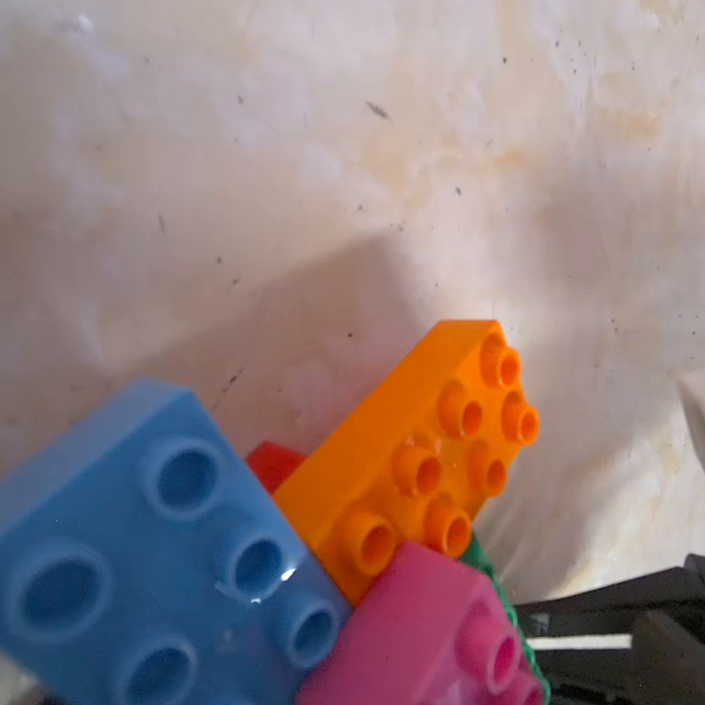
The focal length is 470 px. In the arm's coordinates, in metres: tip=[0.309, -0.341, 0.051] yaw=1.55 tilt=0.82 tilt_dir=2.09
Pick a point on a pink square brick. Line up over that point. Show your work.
Pink square brick: pixel (423, 688)
Spot straight below the gripper: (303, 575)
Offset right in the picture ≈ -0.012 m, after correcting for the viewing angle (in raw pixels, the point is right of the landing spot)
Offset up in the picture ≈ 0.007 m, after correcting for the viewing angle (in raw pixels, the point is below the landing spot)
Picture right, in the arm's axes = (cos(yaw), sin(yaw)) = (cos(1.55), sin(1.55)) = (0.021, 1.000)
Picture up, in the arm's axes = (-sin(yaw), cos(yaw)) = (-1.000, 0.021)
Move = offset right * picture right + offset up * picture up = -0.012 * (0.021, 1.000) + 0.007 * (-1.000, 0.021) = (-0.007, -0.012) m
New position = tip + move = (0.309, -0.341) + (-0.007, -0.012) = (0.302, -0.353) m
Length of the move = sqrt((-0.007)^2 + (-0.012)^2) = 0.014 m
Lined up before the move (within 0.02 m)? 0.014 < 0.02, so yes
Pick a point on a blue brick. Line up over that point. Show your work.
Blue brick: pixel (138, 612)
Spot straight below the gripper: (303, 575)
Offset right in the picture ≈ -0.047 m
Offset up in the picture ≈ 0.026 m, after correcting for the viewing angle (in raw pixels, the point is below the landing spot)
Picture right, in the arm's axes = (cos(yaw), sin(yaw)) = (cos(1.55), sin(1.55)) = (0.021, 1.000)
Picture up, in the arm's axes = (-sin(yaw), cos(yaw)) = (-1.000, 0.021)
Move = offset right * picture right + offset up * picture up = -0.047 * (0.021, 1.000) + 0.026 * (-1.000, 0.021) = (-0.027, -0.046) m
New position = tip + move = (0.309, -0.341) + (-0.027, -0.046) = (0.282, -0.387) m
Length of the move = sqrt((-0.027)^2 + (-0.046)^2) = 0.053 m
Lined up before the move (within 0.02 m)? 0.053 >= 0.02, so no
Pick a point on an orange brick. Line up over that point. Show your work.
Orange brick: pixel (404, 472)
Spot straight below the gripper: (303, 575)
Offset right in the picture ≈ -0.003 m
Offset up in the picture ≈ 0.034 m
Picture right, in the arm's axes = (cos(yaw), sin(yaw)) = (cos(1.55), sin(1.55)) = (0.021, 1.000)
Picture up, in the arm's axes = (-sin(yaw), cos(yaw)) = (-1.000, 0.021)
Move = offset right * picture right + offset up * picture up = -0.003 * (0.021, 1.000) + 0.034 * (-1.000, 0.021) = (-0.034, -0.002) m
New position = tip + move = (0.309, -0.341) + (-0.034, -0.002) = (0.275, -0.343) m
Length of the move = sqrt((-0.034)^2 + (-0.002)^2) = 0.034 m
Lined up before the move (within 0.02 m)? 0.034 >= 0.02, so no
